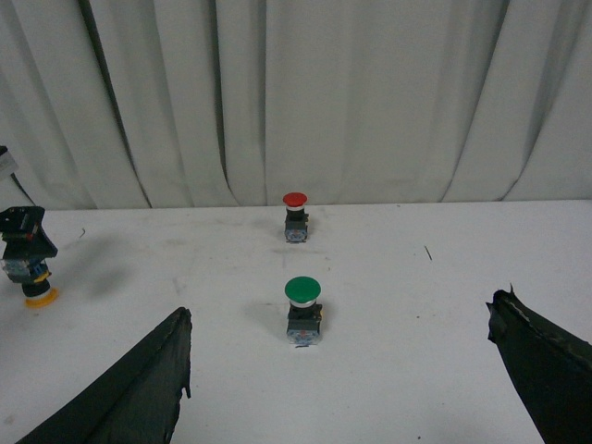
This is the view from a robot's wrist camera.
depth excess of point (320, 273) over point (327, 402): 0.18 m
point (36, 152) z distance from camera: 0.66 m
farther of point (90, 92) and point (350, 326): point (90, 92)
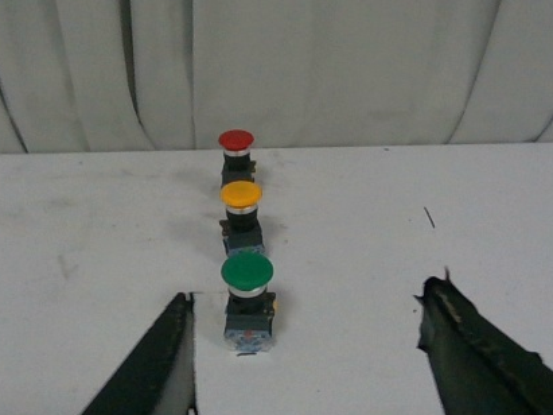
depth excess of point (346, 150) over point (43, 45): 0.11 m
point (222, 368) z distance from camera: 0.42 m
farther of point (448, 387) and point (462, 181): point (462, 181)
